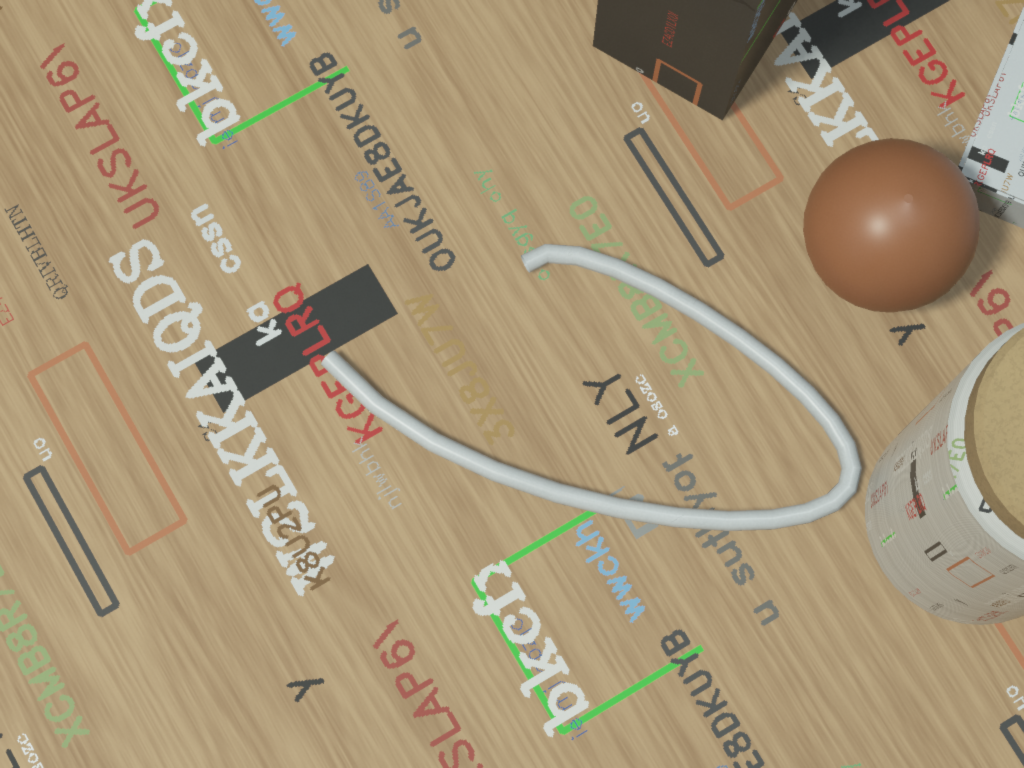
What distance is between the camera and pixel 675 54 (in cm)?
65.2

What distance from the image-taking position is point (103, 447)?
2.148 ft

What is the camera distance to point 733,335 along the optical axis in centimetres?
65.8

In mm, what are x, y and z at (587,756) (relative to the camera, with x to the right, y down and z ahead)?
(24, 120, 633)

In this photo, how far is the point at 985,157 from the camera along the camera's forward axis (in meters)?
0.657

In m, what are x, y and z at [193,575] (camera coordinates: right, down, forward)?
(-0.105, 0.063, 0.645)

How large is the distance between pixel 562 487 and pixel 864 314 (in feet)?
0.392

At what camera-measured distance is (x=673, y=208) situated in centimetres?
67.4

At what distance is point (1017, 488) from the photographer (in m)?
0.502

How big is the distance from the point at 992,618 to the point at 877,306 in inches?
4.16

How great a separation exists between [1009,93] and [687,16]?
121mm

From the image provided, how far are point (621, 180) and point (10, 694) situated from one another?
0.872 ft

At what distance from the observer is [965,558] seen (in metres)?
0.553

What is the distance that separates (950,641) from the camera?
2.105 ft

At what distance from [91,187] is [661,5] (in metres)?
0.205

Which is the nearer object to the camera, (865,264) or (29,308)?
(865,264)

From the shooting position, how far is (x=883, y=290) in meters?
0.626

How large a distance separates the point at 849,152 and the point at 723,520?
126 mm

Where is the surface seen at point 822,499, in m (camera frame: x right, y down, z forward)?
(0.102, 0.038, 0.646)
